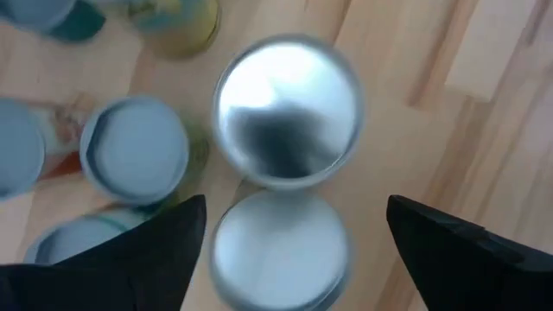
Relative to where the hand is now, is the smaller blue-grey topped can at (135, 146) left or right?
The smaller blue-grey topped can at (135, 146)? left.
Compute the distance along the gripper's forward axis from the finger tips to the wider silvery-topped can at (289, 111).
2.9 cm along the approach axis.
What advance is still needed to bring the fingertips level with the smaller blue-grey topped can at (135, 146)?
It's 6.7 cm.
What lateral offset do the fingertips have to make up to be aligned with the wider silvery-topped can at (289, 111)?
It comes to 0.4 cm left.
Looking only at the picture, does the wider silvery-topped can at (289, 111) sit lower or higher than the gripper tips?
In the picture, the wider silvery-topped can at (289, 111) appears higher than the gripper tips.
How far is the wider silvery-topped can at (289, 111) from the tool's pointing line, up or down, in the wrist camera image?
Just 3.1 cm up.
